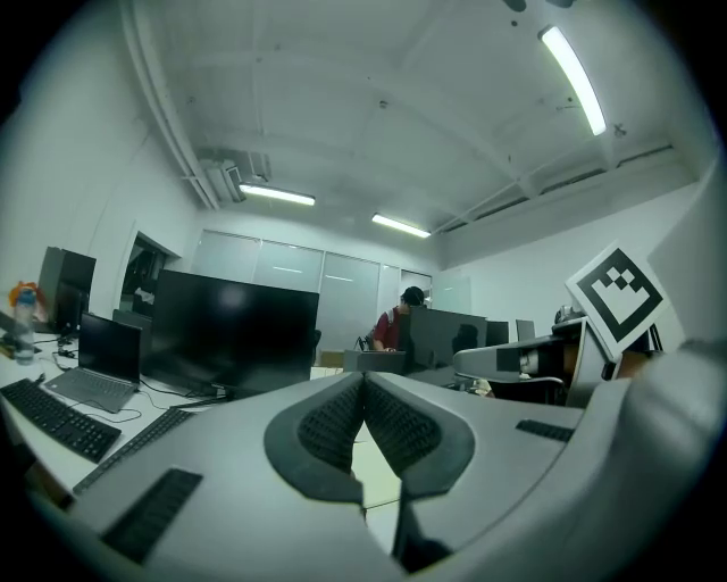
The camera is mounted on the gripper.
Point <248, 176> has a depth from the camera of 2.86 m.
The distance between the lens and point <328, 298> is 3.33 m.
Along the camera's viewing axis, point <473, 267> is 3.57 m out.
Measured from the camera, point <503, 294> is 2.78 m away.
Point <223, 161> sits 2.05 m from the camera.
Point <261, 271> has a depth from the camera of 2.96 m.
